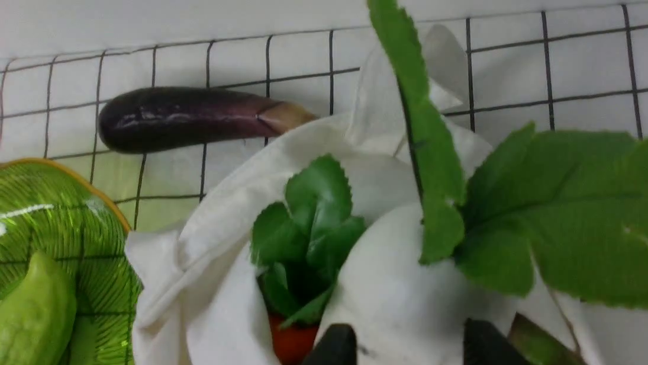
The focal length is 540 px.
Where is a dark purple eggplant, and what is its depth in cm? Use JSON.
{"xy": [184, 116], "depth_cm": 35.2}
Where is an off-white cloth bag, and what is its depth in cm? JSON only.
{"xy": [195, 309], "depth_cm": 22.0}
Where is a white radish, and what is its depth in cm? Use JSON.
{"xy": [402, 309], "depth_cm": 13.6}
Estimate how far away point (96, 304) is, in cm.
37.5
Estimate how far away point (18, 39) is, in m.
0.420
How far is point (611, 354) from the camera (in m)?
0.292
